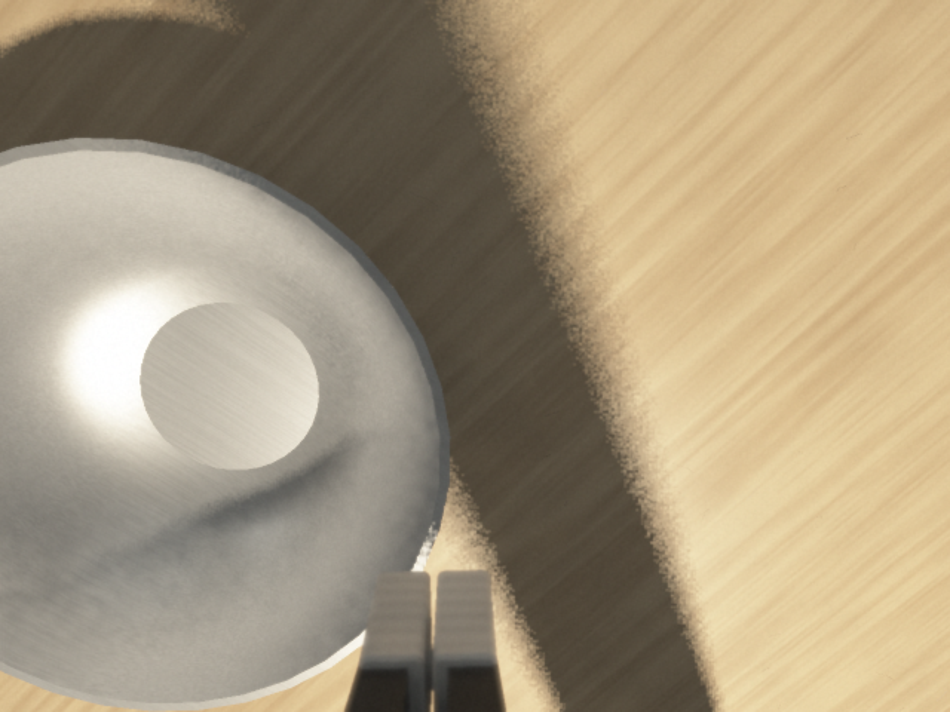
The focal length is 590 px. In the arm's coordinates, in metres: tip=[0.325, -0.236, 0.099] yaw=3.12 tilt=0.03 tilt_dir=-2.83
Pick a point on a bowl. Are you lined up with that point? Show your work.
Bowl: pixel (198, 429)
Going straight down, the gripper lands at: (438, 434)
Offset right in the picture ≈ -0.098 m
Offset up in the picture ≈ -0.021 m
Picture right, in the arm's axes = (cos(yaw), sin(yaw)) = (cos(3.12), sin(3.12)) = (-1.000, 0.022)
Picture up, in the arm's axes = (-sin(yaw), cos(yaw)) = (-0.022, -1.000)
Move = offset right × picture right + offset up × picture up = -0.098 × (-1.000, 0.022) + (-0.021) × (-0.022, -1.000) = (0.098, 0.019) m
Goal = tip + move = (0.325, -0.236) + (0.098, 0.019) = (0.423, -0.217) m
Distance to move = √(0.098² + 0.019²) = 0.100 m
Lined up (within 0.02 m)? 0.100 ≥ 0.02, so no
